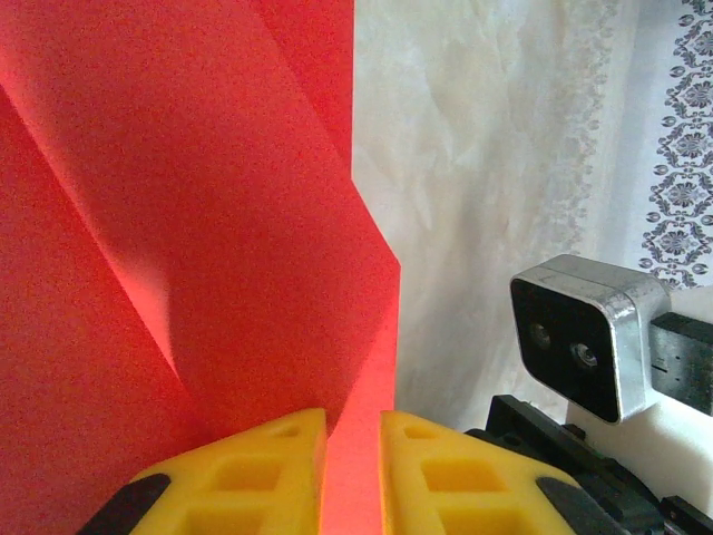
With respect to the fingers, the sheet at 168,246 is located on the left.
